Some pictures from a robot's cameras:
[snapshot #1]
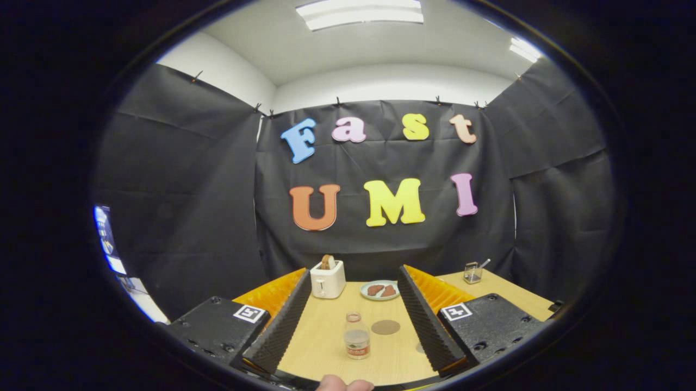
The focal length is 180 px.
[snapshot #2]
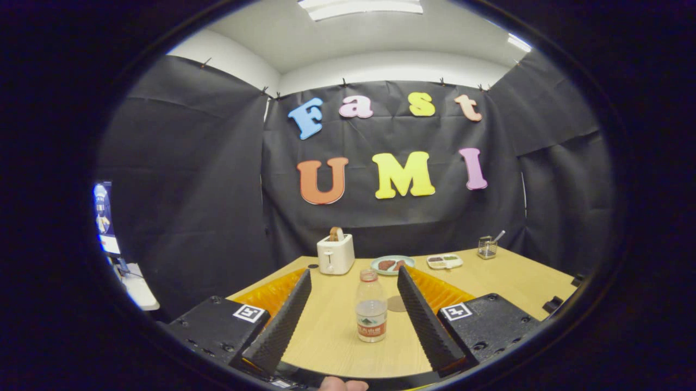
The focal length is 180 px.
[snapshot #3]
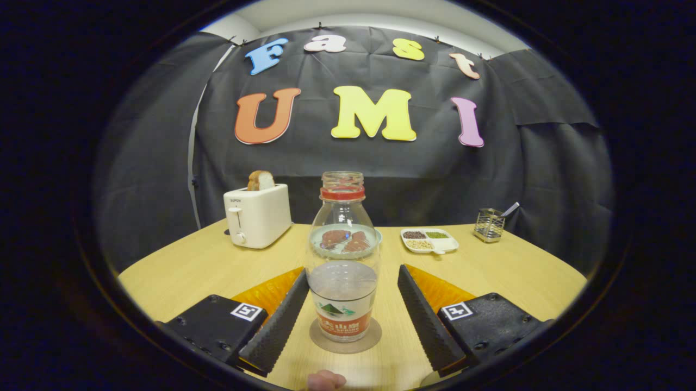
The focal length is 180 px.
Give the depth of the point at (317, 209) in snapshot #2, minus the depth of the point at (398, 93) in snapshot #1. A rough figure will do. -37 cm
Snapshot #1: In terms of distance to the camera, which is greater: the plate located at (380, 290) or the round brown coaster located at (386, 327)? the plate
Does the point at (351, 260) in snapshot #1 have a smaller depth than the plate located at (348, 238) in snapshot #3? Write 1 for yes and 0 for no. 0
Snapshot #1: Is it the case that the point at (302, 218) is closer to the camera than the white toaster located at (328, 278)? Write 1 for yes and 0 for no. 0
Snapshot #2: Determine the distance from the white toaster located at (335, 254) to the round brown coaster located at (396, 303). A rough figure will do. roughly 34 cm
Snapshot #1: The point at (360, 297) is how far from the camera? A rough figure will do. roughly 69 cm
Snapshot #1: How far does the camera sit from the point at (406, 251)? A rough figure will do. roughly 96 cm
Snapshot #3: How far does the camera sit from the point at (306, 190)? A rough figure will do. roughly 65 cm
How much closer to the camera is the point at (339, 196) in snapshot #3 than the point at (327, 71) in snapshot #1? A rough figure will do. 167 cm
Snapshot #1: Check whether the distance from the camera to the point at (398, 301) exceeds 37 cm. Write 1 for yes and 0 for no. 1
